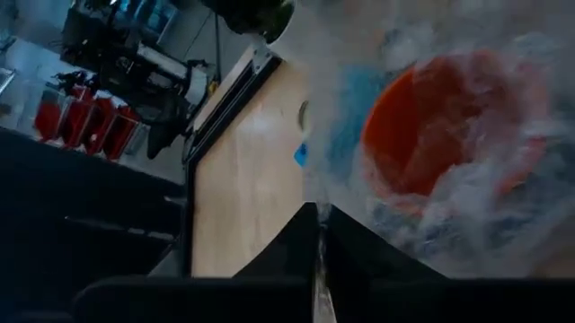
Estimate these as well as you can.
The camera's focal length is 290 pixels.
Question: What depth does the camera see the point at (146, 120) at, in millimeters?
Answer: 2250 mm

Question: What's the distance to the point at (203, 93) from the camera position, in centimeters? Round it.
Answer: 282 cm

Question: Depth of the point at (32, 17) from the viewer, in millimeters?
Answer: 2733 mm

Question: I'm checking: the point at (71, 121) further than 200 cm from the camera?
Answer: yes

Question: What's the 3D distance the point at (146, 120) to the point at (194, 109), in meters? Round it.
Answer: 0.55 m

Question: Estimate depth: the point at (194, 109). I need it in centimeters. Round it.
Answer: 272 cm

